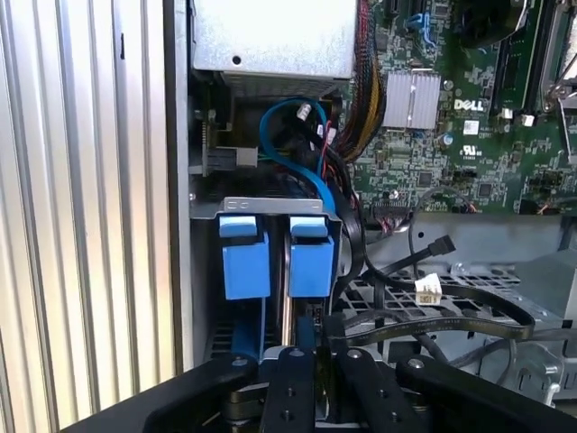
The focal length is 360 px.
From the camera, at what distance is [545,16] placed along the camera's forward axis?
10.98 inches

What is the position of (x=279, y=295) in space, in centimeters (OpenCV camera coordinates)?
(-0.5, 3.8, 18.1)

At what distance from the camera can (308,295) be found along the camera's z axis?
6.71 inches

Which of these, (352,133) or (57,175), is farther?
(57,175)

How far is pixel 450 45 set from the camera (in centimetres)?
28.1

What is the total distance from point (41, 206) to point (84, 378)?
6.60 inches

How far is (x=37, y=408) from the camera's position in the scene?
1.103ft

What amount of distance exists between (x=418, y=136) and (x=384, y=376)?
23.9 centimetres

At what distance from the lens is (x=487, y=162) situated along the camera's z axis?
0.308 meters

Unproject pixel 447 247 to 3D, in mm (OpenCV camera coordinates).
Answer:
(129, 22, 289)

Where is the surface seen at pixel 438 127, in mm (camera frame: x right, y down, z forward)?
(123, -76, 293)

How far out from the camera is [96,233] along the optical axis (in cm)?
30.6

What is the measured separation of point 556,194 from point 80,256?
1.406ft

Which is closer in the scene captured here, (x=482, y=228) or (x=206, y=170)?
(x=206, y=170)

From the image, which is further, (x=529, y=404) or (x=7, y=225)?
(x=7, y=225)

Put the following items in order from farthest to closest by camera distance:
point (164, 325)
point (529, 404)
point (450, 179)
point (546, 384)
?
1. point (164, 325)
2. point (450, 179)
3. point (546, 384)
4. point (529, 404)

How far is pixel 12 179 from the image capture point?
28.8 centimetres

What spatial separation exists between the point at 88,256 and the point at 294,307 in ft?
0.729

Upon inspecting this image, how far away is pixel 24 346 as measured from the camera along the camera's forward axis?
0.321m

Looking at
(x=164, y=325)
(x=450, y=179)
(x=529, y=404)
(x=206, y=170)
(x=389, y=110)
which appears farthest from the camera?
(x=164, y=325)

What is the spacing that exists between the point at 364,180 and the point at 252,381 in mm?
222

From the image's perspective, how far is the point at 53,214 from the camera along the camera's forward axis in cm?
29.8

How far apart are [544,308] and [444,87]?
191 mm
